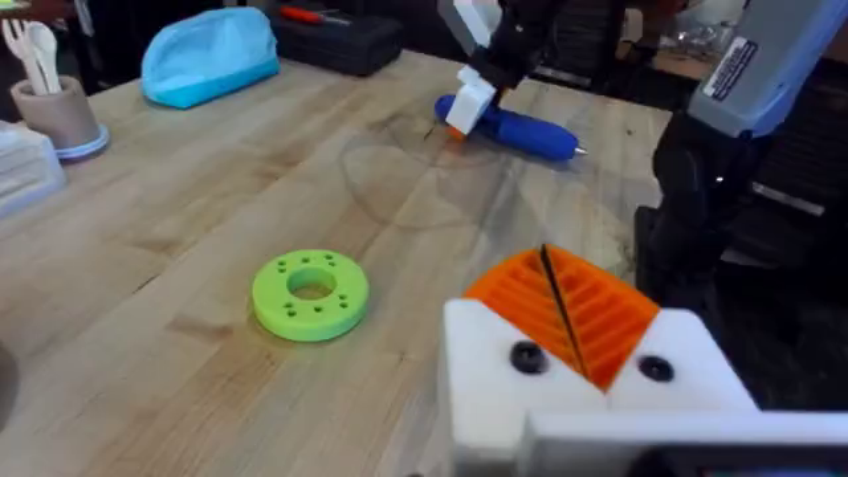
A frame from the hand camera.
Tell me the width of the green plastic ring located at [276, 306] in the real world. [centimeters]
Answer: 8.6 cm.
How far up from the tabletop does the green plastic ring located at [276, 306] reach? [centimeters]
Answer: 2.0 cm.
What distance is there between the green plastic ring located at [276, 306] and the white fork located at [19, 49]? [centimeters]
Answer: 39.6 cm.
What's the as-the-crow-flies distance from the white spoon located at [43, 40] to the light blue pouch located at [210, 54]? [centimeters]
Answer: 19.6 cm.
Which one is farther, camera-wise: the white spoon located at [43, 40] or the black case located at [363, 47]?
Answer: The black case.
